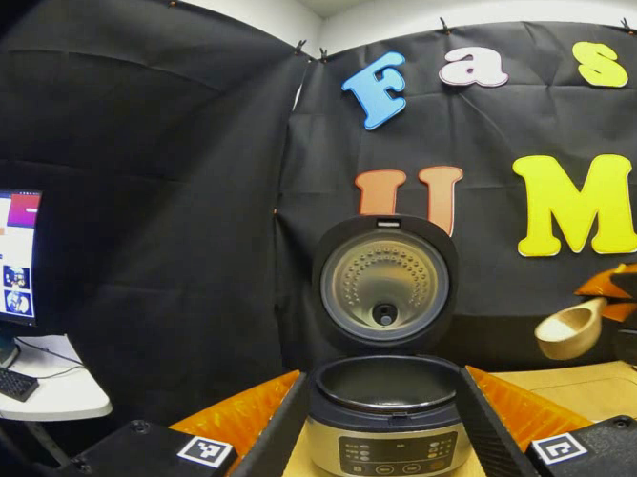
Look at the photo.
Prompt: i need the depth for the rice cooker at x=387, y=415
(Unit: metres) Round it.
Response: 0.25 m

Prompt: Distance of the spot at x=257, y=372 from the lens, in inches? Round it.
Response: 34 in

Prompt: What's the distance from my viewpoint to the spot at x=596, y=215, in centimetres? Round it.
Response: 49 cm

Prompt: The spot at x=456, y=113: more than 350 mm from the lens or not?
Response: yep

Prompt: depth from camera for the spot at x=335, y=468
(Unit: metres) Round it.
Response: 0.24 m

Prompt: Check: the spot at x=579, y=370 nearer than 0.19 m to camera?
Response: nope

